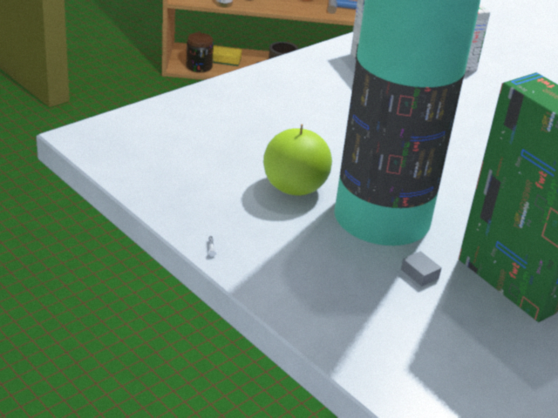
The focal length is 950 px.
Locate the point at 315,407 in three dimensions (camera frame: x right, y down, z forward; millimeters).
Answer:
(70, 387, 1836)

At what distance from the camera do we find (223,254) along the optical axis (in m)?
0.79

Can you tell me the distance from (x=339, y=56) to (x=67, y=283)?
3.793 ft

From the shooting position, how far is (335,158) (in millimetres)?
920

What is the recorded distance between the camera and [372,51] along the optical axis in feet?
2.38

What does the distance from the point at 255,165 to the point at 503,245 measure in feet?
0.84

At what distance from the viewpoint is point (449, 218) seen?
855mm

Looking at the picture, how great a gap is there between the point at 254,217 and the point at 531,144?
0.25 meters

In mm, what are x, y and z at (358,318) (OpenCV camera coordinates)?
(62, 85, 735)

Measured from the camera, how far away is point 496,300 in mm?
766

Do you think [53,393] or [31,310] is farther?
[31,310]

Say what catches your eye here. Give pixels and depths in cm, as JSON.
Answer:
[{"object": "box", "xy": [541, 192], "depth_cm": 70.4}, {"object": "block", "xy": [421, 268], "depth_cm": 77.3}]

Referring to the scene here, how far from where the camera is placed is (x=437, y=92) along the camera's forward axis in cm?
73.0

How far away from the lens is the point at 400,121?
0.74m

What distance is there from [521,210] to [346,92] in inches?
13.77

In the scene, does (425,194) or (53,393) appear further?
(53,393)

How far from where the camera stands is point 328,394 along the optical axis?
0.69 metres

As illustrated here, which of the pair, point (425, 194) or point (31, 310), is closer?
point (425, 194)
